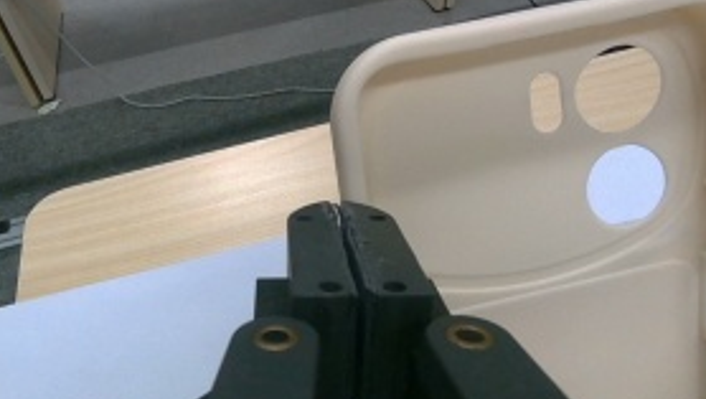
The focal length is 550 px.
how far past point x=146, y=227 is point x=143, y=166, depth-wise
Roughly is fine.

The depth of point x=143, y=166 minus the depth of point x=146, y=227 comes out to 99 centimeters.

